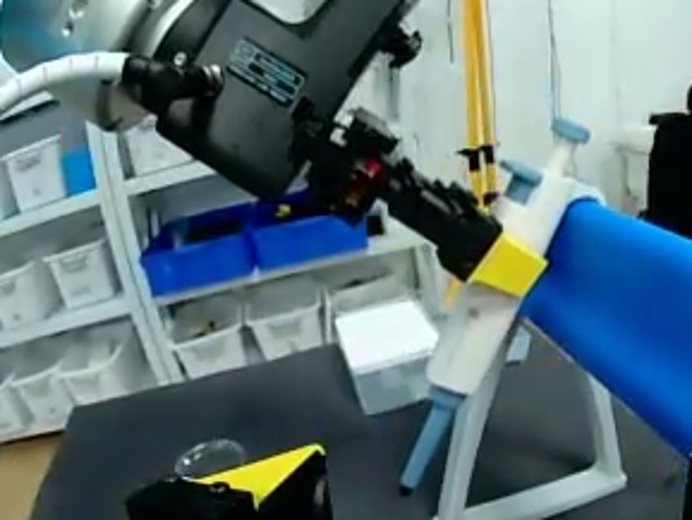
camera to the spot at [171, 379] distance pls
(a) 4.121 metres
(b) 1.948 metres
(c) 0.921 metres
(d) 8.715 metres

(b) 1.948 metres

Straight-line distance, the spot at [427, 92] to the spot at [216, 228]?
(a) 1.106 metres
(b) 2.410 metres

(a) 1.106 metres

The spot at [262, 41] is how far from the camera?
(a) 0.288 metres
(b) 0.472 metres
(c) 0.176 metres

(c) 0.176 metres

Does the spot at [164, 56] or the spot at [592, 456] sit farther from the camera?
(a) the spot at [164, 56]
(b) the spot at [592, 456]

(b) the spot at [592, 456]

Estimate how far the spot at [171, 379] lies from the spot at [164, 56] in the physical scene.
(a) 1.073 metres
(b) 1.966 metres

(b) 1.966 metres

how far between the spot at [592, 456] and the spot at [688, 271]
(a) 0.180 metres
(b) 0.325 metres
(c) 0.590 metres

(b) 0.325 metres

depth of the spot at [427, 92]
(a) 2.217 metres
(b) 3.970 metres
(c) 7.109 metres

(a) 2.217 metres

Along the viewing direction, how far away is the spot at [688, 271]?
(a) 0.074 metres
(b) 0.040 metres
(c) 0.138 metres

(c) 0.138 metres

